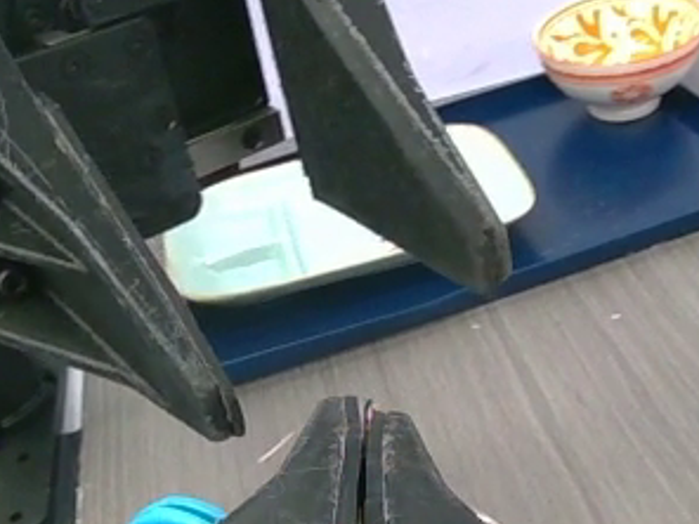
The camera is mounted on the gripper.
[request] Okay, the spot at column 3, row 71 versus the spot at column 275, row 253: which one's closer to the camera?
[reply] The spot at column 3, row 71, it seems.
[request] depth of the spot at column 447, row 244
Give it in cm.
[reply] Roughly 18.4 cm from the viewpoint.
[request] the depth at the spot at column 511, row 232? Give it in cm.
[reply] It's 54.7 cm away.
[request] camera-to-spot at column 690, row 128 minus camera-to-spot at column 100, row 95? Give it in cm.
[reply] Just about 39.5 cm.
